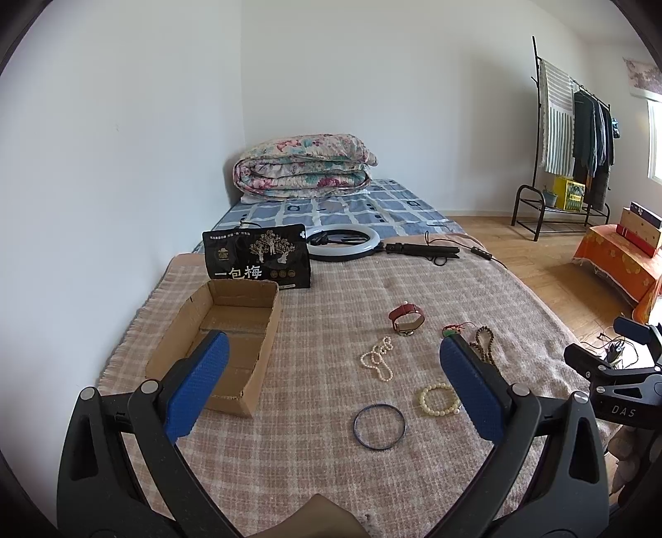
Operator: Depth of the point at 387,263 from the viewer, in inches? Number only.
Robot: 25.8
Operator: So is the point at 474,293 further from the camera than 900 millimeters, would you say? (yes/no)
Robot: No.
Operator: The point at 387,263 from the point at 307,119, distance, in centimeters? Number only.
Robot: 133.6
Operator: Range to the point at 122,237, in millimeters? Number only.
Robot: 446
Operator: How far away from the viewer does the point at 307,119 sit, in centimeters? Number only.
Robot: 153.1
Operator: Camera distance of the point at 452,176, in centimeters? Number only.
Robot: 178.6
